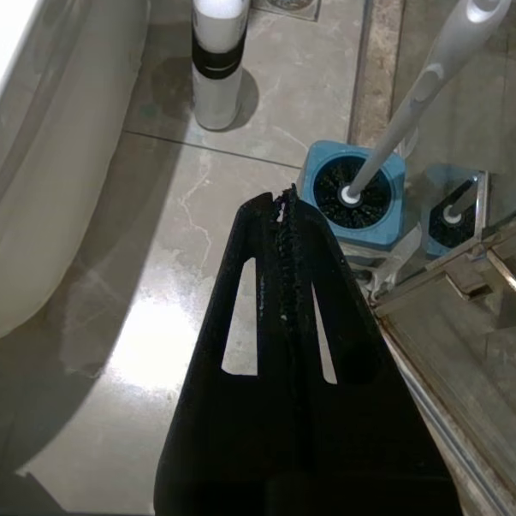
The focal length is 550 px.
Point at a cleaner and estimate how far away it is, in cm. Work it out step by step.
Position in the image: (219, 32)
Opposite edges: (191, 32), (245, 34)
Apparent span = √((245 − 191)² + (34 − 32)²) = 54 px
True span ≈ 5.6 cm
Depth = focal length × true span ÷ apparent span = 550 × 5.6 ÷ 54 = 57.0 cm
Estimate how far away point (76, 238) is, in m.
0.677
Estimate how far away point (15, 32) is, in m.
0.318
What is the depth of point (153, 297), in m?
0.686
